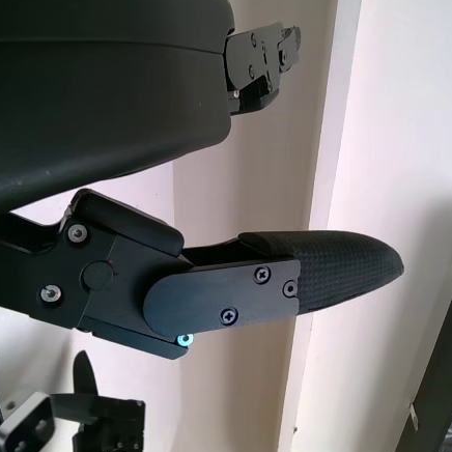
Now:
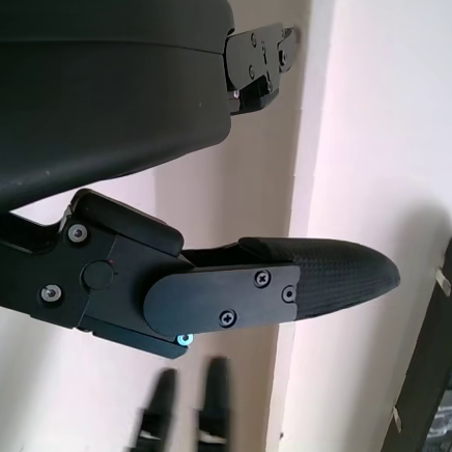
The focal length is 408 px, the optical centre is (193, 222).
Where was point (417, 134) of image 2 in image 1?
[444, 125]
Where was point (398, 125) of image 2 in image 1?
[425, 116]
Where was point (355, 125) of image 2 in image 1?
[379, 116]
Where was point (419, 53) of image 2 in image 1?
[449, 40]
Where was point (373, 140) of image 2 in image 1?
[398, 131]
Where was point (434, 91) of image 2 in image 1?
out of view
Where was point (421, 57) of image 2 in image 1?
out of view
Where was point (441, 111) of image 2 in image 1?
out of view
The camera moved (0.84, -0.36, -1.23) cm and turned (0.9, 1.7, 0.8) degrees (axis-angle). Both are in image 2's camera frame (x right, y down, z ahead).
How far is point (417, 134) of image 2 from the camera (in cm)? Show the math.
Match in image 1: (444, 125)
Lens distortion: small
Without the rotation = (444, 125) rotated by (-0.9, -1.7, -0.8) degrees = (425, 130)
Parallax in x = 425 - 417 = 8 px, too small to triangulate
Estimated depth ≈ 70.2 cm
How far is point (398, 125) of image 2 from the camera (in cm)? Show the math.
Match in image 1: (425, 116)
Lens distortion: small
Without the rotation = (425, 116) rotated by (-0.9, -1.7, -0.8) degrees = (407, 121)
Parallax in x = 407 - 398 = 9 px, too small to triangulate
Estimated depth ≈ 69.4 cm
